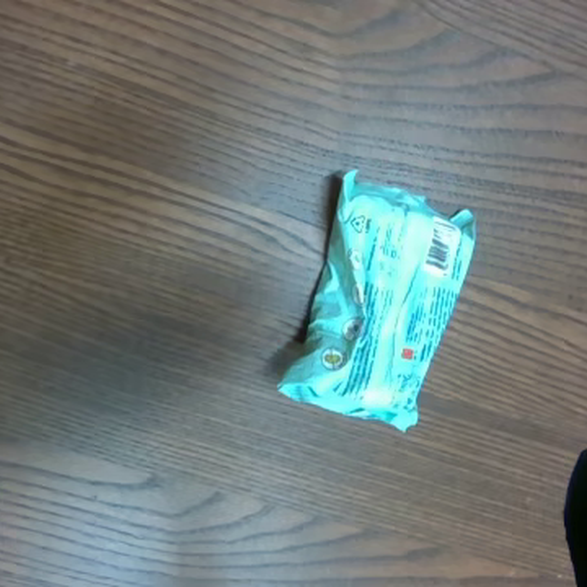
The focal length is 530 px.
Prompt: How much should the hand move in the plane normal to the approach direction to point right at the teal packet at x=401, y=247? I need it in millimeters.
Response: 75 mm to the right and 24 mm down

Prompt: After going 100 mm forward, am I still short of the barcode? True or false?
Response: true

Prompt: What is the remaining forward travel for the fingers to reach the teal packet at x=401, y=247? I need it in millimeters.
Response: roughly 182 mm

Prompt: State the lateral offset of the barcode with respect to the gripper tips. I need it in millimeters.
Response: 99 mm to the right

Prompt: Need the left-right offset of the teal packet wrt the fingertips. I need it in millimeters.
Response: 75 mm to the right

